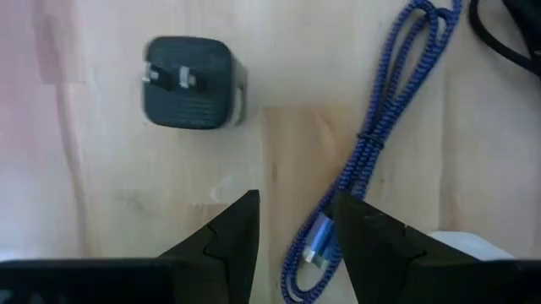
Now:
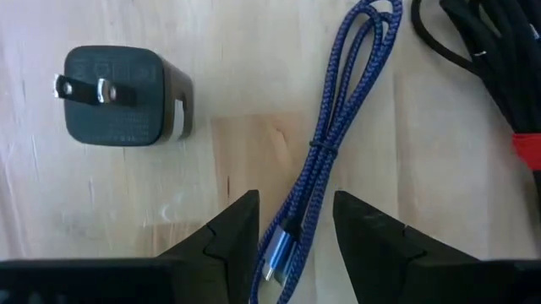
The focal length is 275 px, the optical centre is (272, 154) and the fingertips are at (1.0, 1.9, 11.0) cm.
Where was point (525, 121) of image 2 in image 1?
out of view
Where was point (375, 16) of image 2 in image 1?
[432, 12]
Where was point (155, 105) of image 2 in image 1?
[221, 93]
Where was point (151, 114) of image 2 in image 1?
[218, 101]
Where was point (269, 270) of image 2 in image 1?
[309, 253]
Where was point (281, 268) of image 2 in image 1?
[320, 253]
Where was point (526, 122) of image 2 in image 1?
out of view
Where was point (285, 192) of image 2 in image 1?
[330, 180]
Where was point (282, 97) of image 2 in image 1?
[332, 91]
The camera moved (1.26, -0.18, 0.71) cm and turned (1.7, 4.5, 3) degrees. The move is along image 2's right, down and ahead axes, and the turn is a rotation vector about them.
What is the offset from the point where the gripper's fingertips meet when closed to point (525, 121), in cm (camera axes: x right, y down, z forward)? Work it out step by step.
In image 1: out of view, so can't triangulate
Depth ≈ 11.6 cm
Right of the camera = (x - centre x) × depth / focal length = (525 - 272) × 11.6 / 275 = 10.7 cm
Down from the camera = (y - centre y) × depth / focal length = (121 - 154) × 11.6 / 275 = -1.4 cm
From the fingertips = (right, down, depth) - fingertips = (10.7, -1.4, 11.6) - (1.0, 1.9, 11.0) = (9.7, -3.3, 0.6) cm
Between the fingers? no
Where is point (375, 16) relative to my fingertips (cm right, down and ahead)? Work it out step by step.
In image 1: (432, 12)
Lens distortion: small
Without the rotation = (432, 12) rotated by (-1.7, -4.5, -3) degrees = (395, 20)
Disparity in x = 395 - 375 = 20 px
Pixels from centre = 395 - 272 = 123 px
Depth = (focal length × move right - pixels from centre × move ahead) / disparity = (275 × 1.26 - 123 × 0.71) / 20 = (346.5 - 87.33) / 20 = 259.17 / 20 = 13.0 cm
Right of the camera = (x - centre x) × depth / focal length = (375 - 272) × 13.0 / 275 = 4.9 cm
Down from the camera = (y - centre y) × depth / focal length = (16 - 154) × 13.0 / 275 = -6.5 cm
From the fingertips = (right, down, depth) - fingertips = (4.9, -6.5, 13.0) - (1.0, 1.9, 11.0) = (3.9, -8.4, 2.0) cm
Between the fingers? no
